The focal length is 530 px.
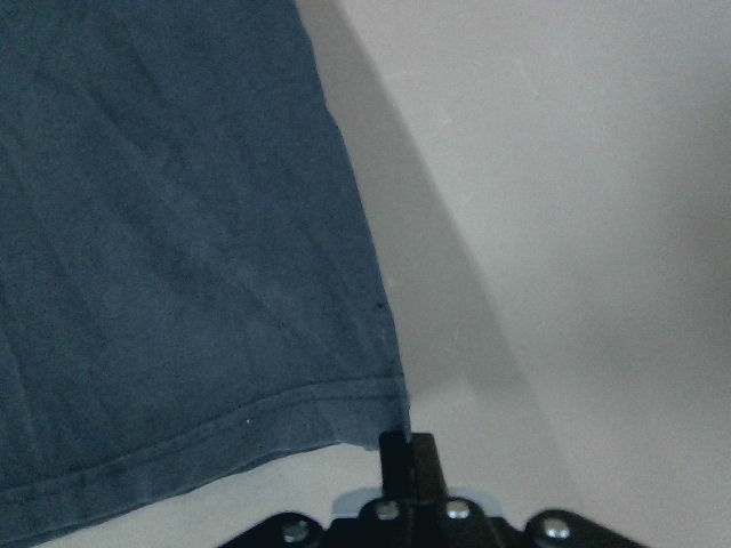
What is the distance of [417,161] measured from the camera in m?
0.200

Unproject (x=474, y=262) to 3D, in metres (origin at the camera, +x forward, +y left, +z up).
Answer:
(0.199, -0.041, 0.004)

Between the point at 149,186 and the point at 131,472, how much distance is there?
0.104 m

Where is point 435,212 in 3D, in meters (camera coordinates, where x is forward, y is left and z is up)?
(0.199, -0.026, 0.022)

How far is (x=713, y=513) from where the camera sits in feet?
0.645

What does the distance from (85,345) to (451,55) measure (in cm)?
17.2

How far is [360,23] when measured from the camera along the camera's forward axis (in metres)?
0.199

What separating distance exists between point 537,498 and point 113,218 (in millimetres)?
188

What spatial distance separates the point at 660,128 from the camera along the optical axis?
19.5 cm

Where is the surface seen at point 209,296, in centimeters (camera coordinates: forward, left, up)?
(19.2, 5.7, -0.9)

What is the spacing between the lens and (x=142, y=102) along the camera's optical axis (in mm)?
193

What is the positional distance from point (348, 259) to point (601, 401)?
109mm

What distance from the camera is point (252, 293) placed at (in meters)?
0.191

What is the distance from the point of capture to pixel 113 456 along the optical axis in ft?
0.630

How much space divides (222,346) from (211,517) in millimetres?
67

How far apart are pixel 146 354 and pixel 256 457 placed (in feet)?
0.178

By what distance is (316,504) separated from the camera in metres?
0.198

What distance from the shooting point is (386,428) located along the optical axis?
176 millimetres
